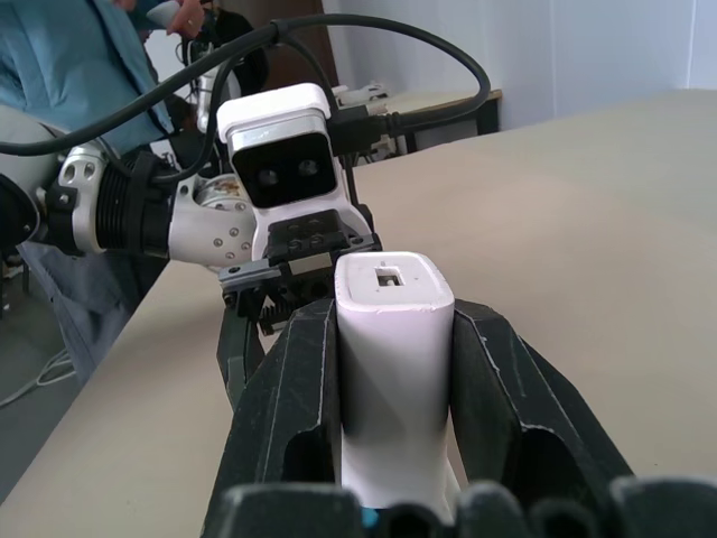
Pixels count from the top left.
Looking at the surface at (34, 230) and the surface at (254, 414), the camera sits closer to the surface at (254, 414).
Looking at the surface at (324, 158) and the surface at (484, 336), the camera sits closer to the surface at (484, 336).
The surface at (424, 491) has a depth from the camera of 0.095 metres.
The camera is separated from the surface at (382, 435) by 0.088 metres.
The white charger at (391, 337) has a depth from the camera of 0.079 metres.
